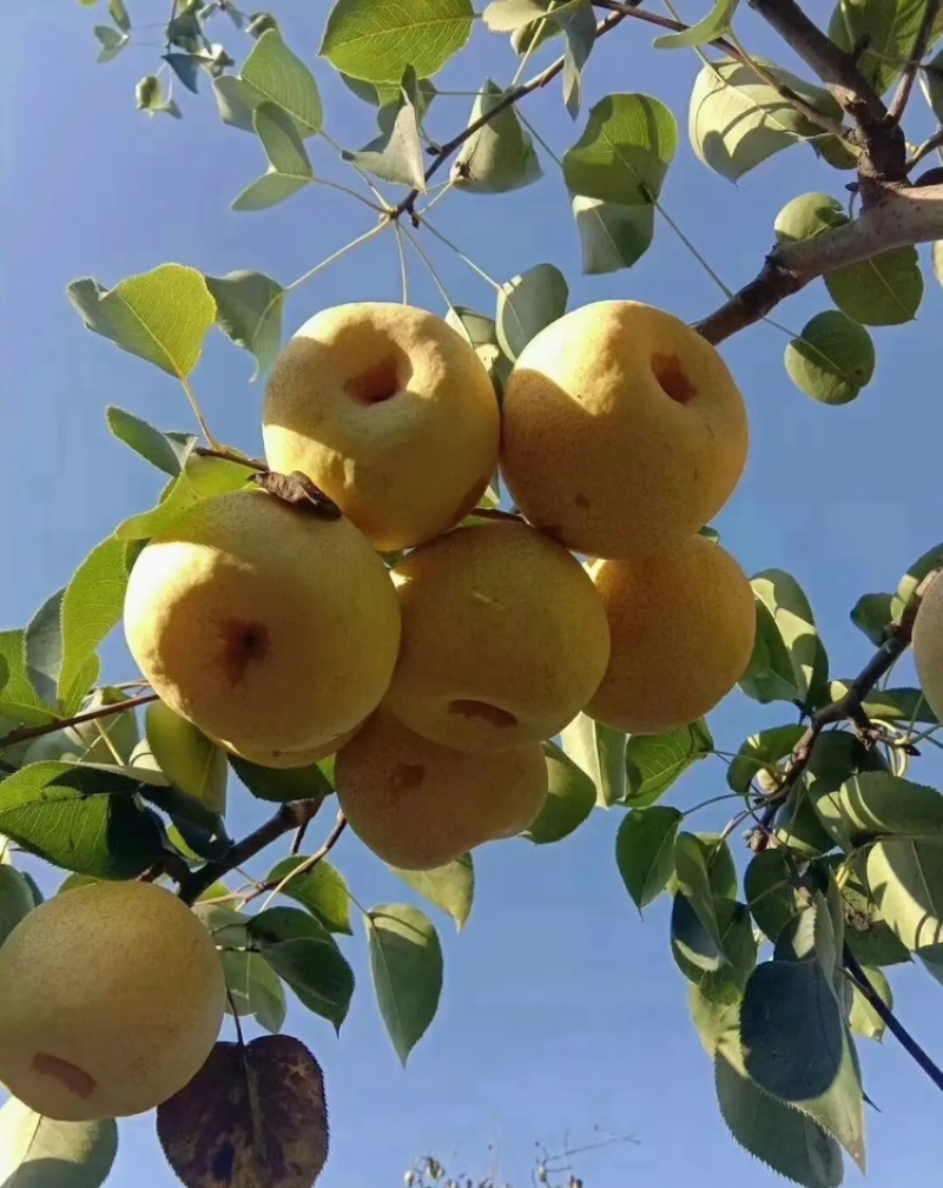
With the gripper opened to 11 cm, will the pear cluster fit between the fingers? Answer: no
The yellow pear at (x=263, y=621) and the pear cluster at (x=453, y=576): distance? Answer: 6.4 cm
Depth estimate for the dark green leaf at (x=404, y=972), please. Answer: 67.0 cm
